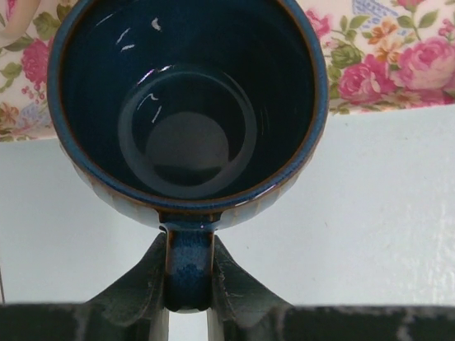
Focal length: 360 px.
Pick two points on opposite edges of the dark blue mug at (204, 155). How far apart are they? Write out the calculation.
Physical size ~ 6.6 cm
Endpoints: (68, 155), (311, 155)
Apparent size = 311 - 68 = 243 px
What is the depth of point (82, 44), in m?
0.107
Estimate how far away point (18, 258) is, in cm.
25.6
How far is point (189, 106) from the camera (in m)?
0.141
